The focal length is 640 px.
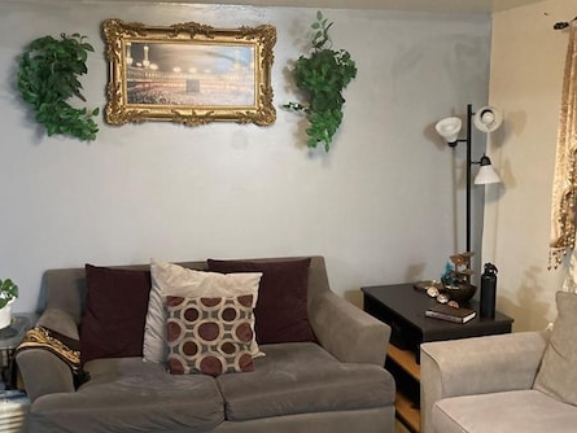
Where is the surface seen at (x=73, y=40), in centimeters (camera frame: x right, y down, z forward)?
(-109, -89, 323)

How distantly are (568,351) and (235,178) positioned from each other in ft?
6.29

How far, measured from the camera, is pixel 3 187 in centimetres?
333

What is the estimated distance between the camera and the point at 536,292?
3573mm

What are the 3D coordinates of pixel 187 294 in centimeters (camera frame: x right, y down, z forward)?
(-49, 38, 305)

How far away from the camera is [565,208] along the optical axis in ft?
10.6

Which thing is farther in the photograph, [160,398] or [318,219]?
[318,219]

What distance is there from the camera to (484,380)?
2748mm

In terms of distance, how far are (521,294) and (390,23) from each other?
5.71ft

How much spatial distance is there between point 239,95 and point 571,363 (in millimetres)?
2132

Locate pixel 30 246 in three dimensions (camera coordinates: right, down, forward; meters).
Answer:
(-1.38, 0.16, 3.39)

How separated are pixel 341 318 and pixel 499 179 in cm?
132

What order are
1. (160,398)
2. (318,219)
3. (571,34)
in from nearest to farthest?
(160,398), (571,34), (318,219)

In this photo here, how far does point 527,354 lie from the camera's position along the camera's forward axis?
2.81 m

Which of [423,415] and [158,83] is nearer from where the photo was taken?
[423,415]

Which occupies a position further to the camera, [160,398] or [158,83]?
[158,83]

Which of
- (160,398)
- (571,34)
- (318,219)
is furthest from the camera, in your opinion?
(318,219)

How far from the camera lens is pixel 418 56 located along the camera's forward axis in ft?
12.5

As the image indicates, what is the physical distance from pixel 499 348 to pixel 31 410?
1986 mm

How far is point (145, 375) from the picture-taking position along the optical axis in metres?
2.85

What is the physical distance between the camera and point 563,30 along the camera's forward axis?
10.9 feet

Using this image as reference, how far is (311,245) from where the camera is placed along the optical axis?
12.4 ft

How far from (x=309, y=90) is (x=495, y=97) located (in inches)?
46.1
